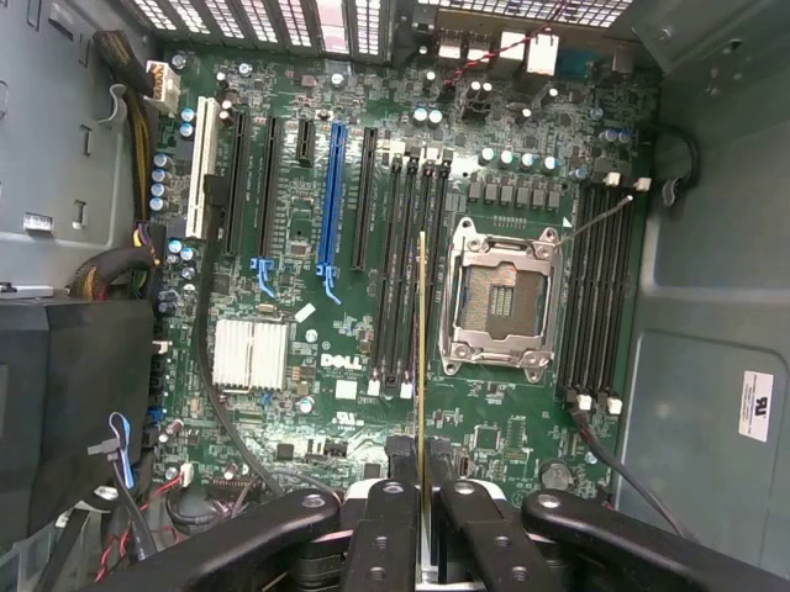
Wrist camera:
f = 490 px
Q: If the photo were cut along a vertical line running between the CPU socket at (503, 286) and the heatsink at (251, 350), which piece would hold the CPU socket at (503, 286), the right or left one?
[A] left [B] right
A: B
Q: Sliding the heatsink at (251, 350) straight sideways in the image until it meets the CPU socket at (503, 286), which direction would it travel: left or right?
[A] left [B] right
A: B
